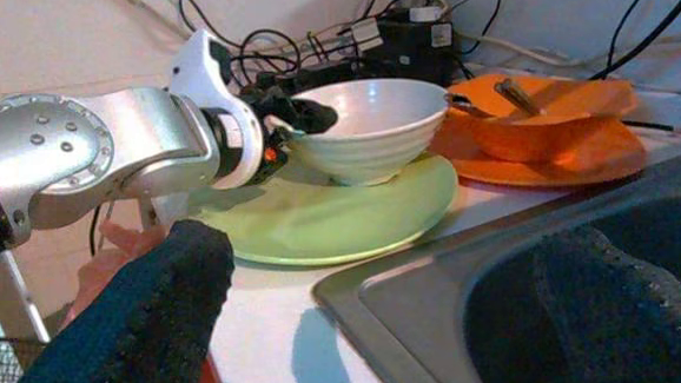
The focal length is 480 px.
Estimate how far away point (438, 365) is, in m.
0.23
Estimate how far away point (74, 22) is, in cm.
70.5
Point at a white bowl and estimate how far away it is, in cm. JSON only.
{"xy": [390, 118], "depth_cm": 45.7}
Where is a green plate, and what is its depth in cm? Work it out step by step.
Pixel: (299, 218)
Opposite edges: (194, 217), (448, 206)
Apparent span = sqrt((448 - 194)**2 + (217 - 206)**2) = 254 px
True span ~ 20.3 cm
Distance from the camera = focal length * true span / apparent span = 480 * 20.3 / 254 = 38.4 cm
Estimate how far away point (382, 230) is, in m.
0.34
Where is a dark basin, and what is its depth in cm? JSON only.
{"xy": [445, 317], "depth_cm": 26.2}
